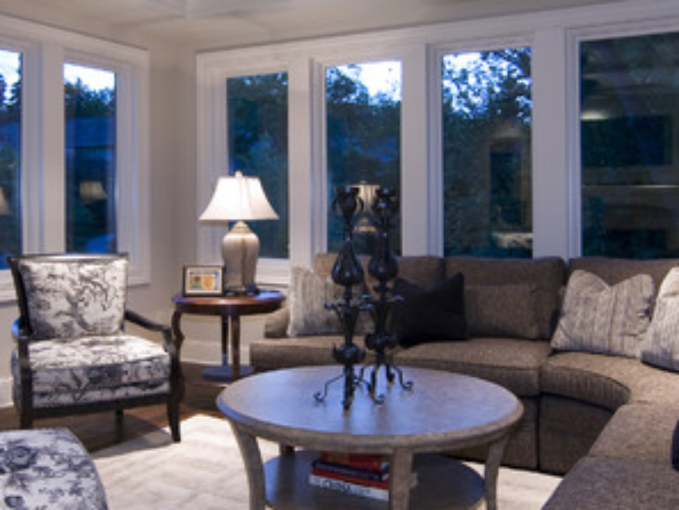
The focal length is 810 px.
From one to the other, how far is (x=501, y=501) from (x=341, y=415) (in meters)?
0.97

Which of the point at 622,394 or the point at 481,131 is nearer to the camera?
the point at 622,394

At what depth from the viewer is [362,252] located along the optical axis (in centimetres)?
569

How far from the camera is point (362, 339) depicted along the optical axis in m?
4.42

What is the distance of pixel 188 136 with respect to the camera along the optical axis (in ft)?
20.4

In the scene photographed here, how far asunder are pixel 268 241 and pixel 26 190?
1773 mm

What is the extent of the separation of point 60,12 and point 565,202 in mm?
3425

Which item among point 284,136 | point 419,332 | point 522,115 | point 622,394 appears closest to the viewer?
point 622,394

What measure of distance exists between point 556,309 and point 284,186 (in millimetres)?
2391

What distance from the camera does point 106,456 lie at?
3898 mm

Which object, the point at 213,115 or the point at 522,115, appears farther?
the point at 213,115

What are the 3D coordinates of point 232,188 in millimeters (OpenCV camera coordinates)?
(-673, -418, 5063)

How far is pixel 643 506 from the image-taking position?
2.01 m

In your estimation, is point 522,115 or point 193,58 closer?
point 522,115

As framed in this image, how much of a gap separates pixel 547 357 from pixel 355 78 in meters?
2.65

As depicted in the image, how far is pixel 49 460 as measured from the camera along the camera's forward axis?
2339mm

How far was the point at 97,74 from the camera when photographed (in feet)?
18.8

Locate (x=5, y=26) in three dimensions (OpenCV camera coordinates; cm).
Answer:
(-204, -140, 490)

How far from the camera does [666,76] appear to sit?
4.63 meters

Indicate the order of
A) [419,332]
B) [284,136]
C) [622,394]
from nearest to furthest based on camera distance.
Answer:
[622,394], [419,332], [284,136]

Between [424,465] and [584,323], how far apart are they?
1.24m

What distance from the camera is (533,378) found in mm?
3685

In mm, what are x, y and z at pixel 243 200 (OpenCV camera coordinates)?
(-599, -346, 5050)
